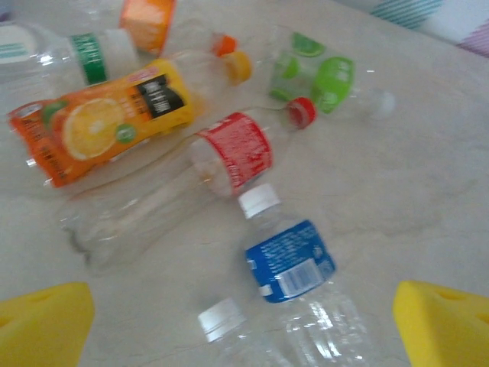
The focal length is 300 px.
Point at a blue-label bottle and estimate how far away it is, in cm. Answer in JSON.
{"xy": [290, 260], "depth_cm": 22.0}
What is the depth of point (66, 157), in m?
0.205
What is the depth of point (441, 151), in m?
0.397
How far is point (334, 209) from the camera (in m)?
0.317
